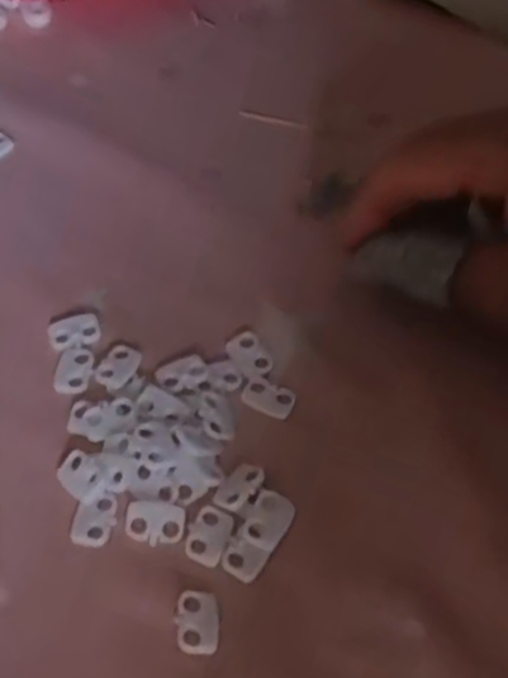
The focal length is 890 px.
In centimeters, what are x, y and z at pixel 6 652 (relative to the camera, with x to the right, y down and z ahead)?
(-7.1, 9.0, 25.4)

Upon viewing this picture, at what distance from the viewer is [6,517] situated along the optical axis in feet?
0.922

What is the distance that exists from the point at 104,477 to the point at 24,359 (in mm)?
60

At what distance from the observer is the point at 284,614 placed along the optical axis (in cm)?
27.1

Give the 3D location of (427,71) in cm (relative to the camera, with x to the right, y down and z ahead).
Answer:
(7.8, -12.1, 41.0)

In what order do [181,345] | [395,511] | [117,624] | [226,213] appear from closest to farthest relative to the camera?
[117,624] < [395,511] < [181,345] < [226,213]

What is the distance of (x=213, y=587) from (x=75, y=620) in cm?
4.3

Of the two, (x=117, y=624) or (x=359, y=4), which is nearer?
(x=117, y=624)

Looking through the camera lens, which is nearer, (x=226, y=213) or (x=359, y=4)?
(x=226, y=213)

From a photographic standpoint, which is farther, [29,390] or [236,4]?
[236,4]

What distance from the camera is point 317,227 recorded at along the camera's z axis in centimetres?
36.7

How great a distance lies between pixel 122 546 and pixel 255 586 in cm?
4.3

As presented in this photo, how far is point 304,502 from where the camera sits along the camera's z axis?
291 millimetres

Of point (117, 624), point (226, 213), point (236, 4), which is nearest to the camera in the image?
point (117, 624)

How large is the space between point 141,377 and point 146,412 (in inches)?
0.67

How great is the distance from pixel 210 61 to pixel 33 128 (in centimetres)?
9.5

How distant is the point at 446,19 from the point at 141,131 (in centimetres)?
15.8

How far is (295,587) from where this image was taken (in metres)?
0.276

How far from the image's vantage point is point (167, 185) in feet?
1.215

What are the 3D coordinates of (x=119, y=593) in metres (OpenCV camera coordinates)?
(-0.041, 0.077, 0.270)

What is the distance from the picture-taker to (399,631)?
0.269 m

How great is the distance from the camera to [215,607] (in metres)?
0.270

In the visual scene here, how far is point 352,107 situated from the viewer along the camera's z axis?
0.407 metres
